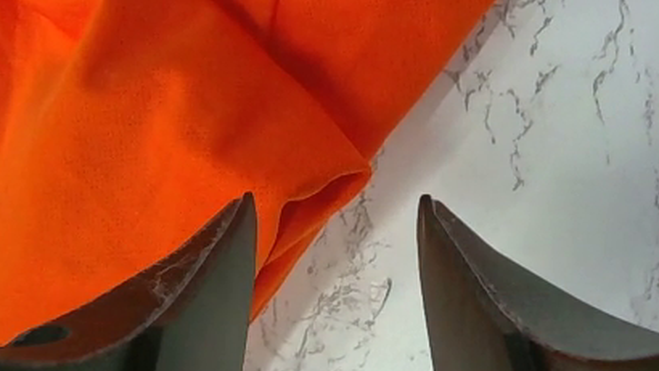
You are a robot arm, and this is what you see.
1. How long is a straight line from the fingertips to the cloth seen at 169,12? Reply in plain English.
Approximately 8.6 cm.
